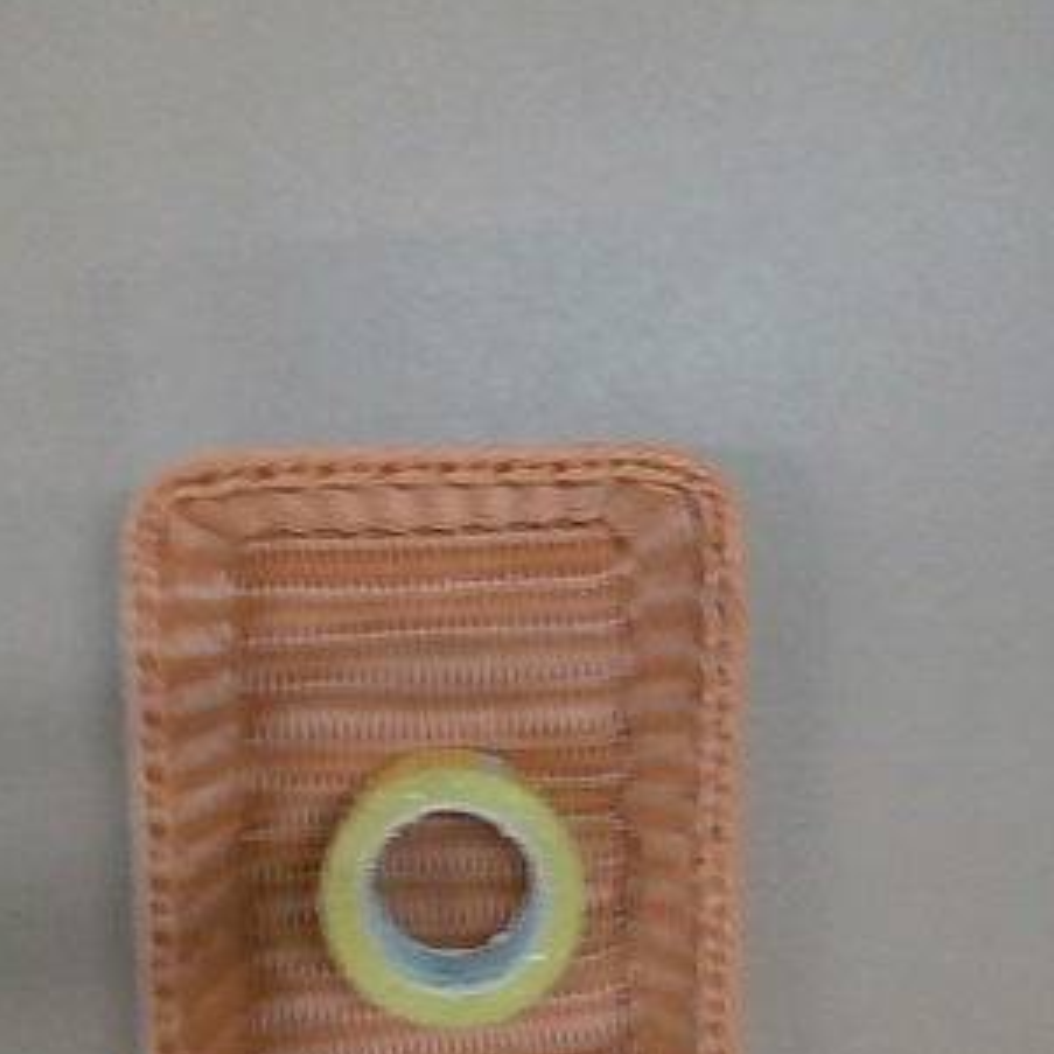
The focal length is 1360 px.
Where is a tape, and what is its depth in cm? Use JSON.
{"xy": [432, 985], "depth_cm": 57.9}
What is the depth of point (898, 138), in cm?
58.1
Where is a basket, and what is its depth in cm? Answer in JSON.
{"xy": [337, 611], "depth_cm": 59.2}
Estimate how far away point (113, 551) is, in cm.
58.8
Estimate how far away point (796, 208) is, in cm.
58.3
